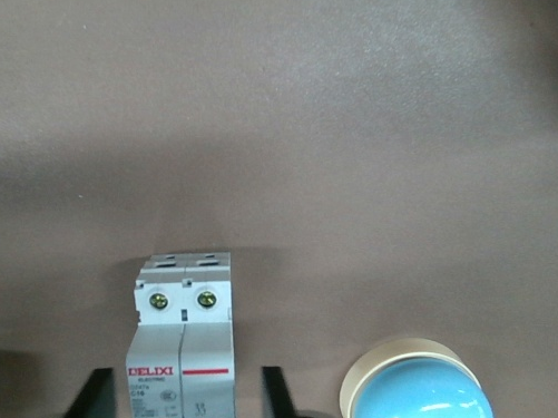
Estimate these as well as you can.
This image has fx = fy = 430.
Give the distance from the end effector fingertips to the circuit breaker. 2.8 cm.
